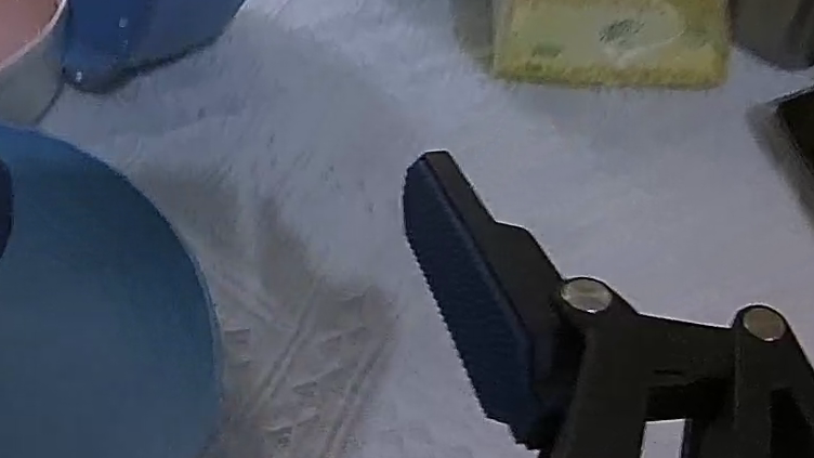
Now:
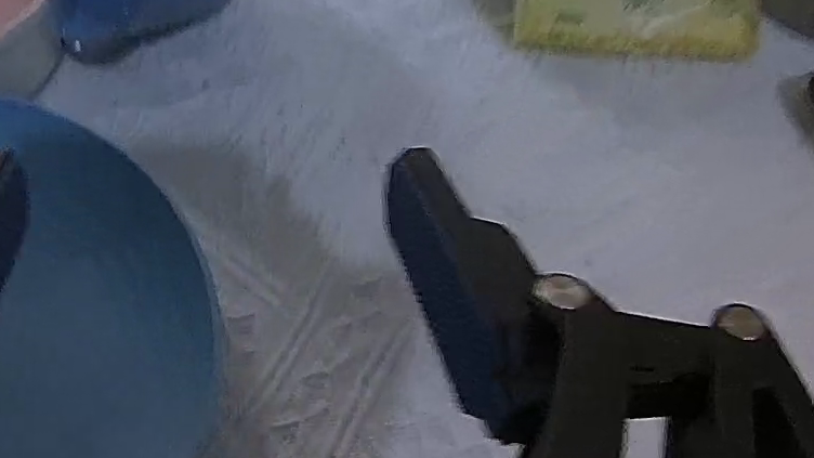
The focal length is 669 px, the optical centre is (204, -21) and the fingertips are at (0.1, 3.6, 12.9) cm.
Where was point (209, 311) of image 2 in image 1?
[208, 325]
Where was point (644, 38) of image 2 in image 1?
[618, 68]
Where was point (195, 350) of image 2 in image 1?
[194, 350]
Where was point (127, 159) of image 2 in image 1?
[126, 183]
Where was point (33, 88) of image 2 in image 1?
[35, 115]
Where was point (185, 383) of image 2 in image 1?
[184, 385]
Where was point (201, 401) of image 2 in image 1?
[201, 402]
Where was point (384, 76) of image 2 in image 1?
[370, 106]
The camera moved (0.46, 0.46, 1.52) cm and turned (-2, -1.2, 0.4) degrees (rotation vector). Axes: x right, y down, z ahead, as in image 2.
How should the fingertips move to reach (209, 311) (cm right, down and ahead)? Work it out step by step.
In image 1: (208, 325)
Lens distortion: too large to triangulate
Depth ≈ 17.6 cm
Right of the camera ≈ 0.2 cm
Down from the camera ≈ 9.6 cm
From the fingertips = (right, down, depth) − fingertips = (0.2, 9.6, 17.6) − (0.1, 3.6, 12.9) = (0.1, 6.0, 4.7) cm
Between the fingers? no
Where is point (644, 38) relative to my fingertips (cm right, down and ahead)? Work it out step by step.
In image 1: (618, 68)
Lens distortion: too large to triangulate
Depth ≈ 24.0 cm
Right of the camera ≈ 18.8 cm
Down from the camera ≈ 2.5 cm
From the fingertips = (right, down, depth) − fingertips = (18.8, 2.5, 24.0) − (0.1, 3.6, 12.9) = (18.7, -1.1, 11.1) cm
Between the fingers? no
